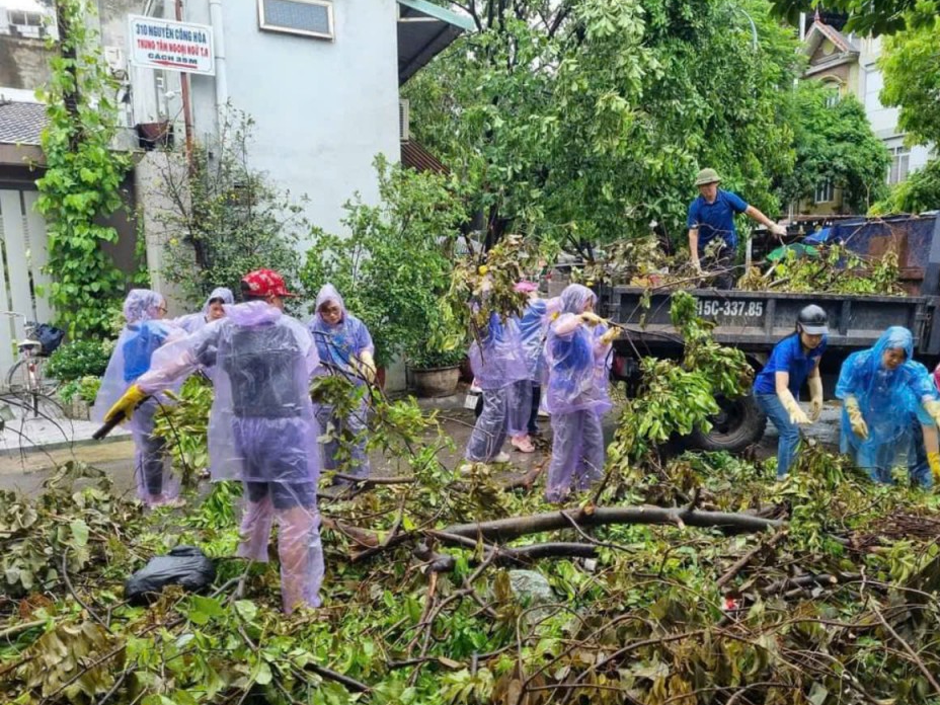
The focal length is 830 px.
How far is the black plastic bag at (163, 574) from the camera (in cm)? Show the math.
Edge pixels: (124, 586), (215, 565)
True size ≈ 39.5 cm
Apparent size = √((215 - 124)² + (586 - 565)²) = 93 px
Distance = focal length × true size / apparent size = 830 × 39.5 / 93 = 352.5 cm
